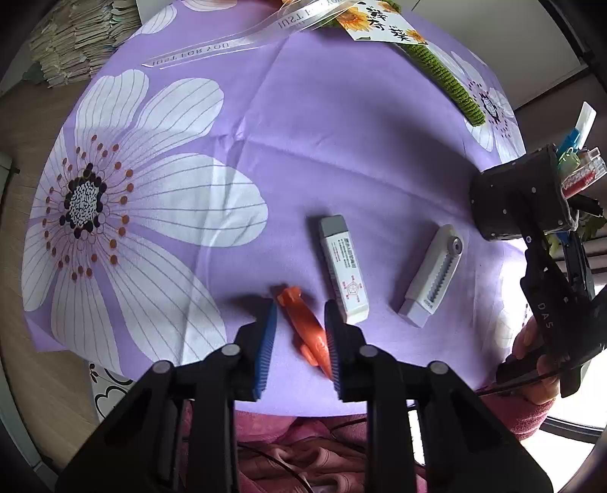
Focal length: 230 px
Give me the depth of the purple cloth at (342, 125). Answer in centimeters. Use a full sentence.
In camera coordinates, the purple cloth at (342, 125) has a depth of 14.7 cm.

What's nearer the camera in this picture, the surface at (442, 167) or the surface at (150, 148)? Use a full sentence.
The surface at (442, 167) and the surface at (150, 148) differ in depth, and the closer of them is the surface at (150, 148).

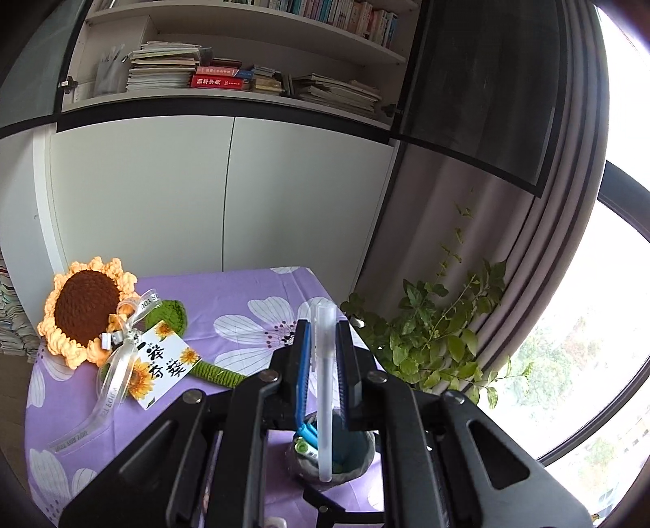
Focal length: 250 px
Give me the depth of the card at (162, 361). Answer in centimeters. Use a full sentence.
In camera coordinates, the card at (162, 361) has a depth of 25.0 cm.

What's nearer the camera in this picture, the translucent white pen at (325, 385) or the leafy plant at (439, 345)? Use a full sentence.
The translucent white pen at (325, 385) and the leafy plant at (439, 345) differ in depth, and the closer of them is the translucent white pen.

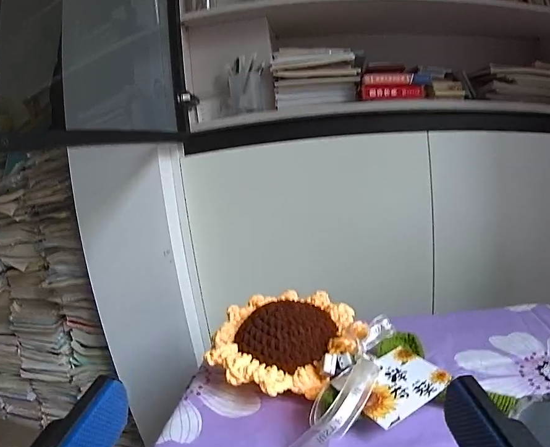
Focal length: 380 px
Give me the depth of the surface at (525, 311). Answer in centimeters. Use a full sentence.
In camera coordinates, the surface at (525, 311) has a depth of 52.5 cm.

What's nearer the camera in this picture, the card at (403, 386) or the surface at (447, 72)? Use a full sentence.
The card at (403, 386) and the surface at (447, 72) differ in depth, and the closer of them is the card at (403, 386).

